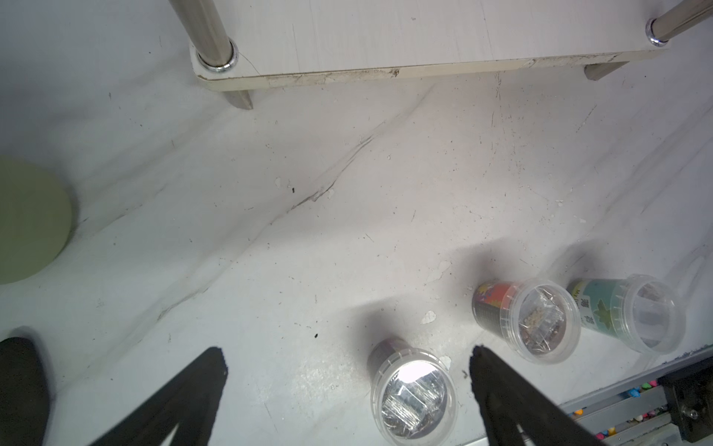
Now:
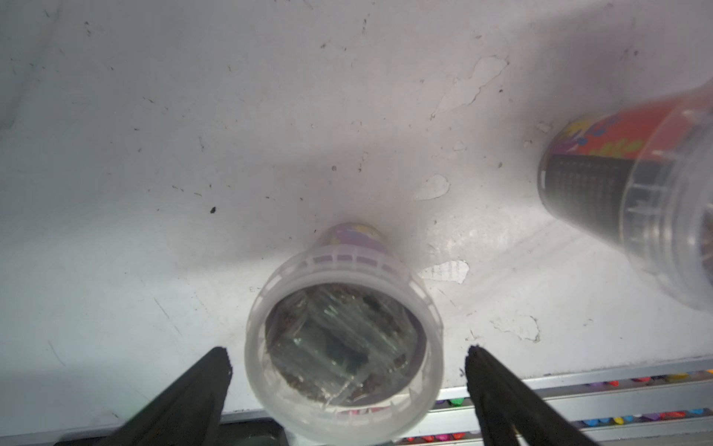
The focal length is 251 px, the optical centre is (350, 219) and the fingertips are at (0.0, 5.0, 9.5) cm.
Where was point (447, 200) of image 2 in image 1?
[435, 323]
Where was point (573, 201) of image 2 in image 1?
[487, 322]
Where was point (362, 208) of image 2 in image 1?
[397, 329]
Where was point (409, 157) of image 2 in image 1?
[417, 302]
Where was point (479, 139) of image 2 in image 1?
[445, 293]
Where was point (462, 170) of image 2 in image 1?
[440, 308]
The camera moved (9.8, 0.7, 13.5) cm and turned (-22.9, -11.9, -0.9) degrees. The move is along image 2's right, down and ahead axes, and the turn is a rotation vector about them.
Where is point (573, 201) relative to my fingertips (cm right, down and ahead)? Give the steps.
Same point in image 1: (487, 322)
Lens distortion: small, but non-square pixels can throw off triangulation
Depth ~ 10.3 cm
Right of the camera = (x - centre x) * depth / focal length = (573 - 350) * 10.3 / 251 = 9.2 cm
Down from the camera = (y - centre y) * depth / focal length = (201 - 219) * 10.3 / 251 = -0.7 cm
From the fingertips = (right, down, depth) - fingertips = (9.2, -0.7, 10.3) - (0.0, 5.0, 9.5) = (9.2, -5.7, 0.8) cm
Between the fingers? no
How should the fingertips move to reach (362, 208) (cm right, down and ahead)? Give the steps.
Same point in image 1: (397, 329)
Lens distortion: small
Without the rotation = (397, 329) rotated by (22.9, 11.9, 0.9) degrees = (447, 226)
Shift in x = 447 - 362 = 85 px
Pixels from centre = 447 - 350 = 97 px
Depth = (focal length * move right - pixels from centre * move ahead) / shift = (251 * 9.8 - 97 * 13.5) / 85 = (2459.8 - 1309.5) / 85 = 1150.3 / 85 = 13.5 cm
Right of the camera = (x - centre x) * depth / focal length = (362 - 350) * 13.5 / 251 = 0.6 cm
Down from the camera = (y - centre y) * depth / focal length = (208 - 219) * 13.5 / 251 = -0.6 cm
From the fingertips = (right, down, depth) - fingertips = (0.6, -0.6, 13.5) - (0.0, 5.0, 9.5) = (0.6, -5.6, 4.0) cm
Between the fingers? no
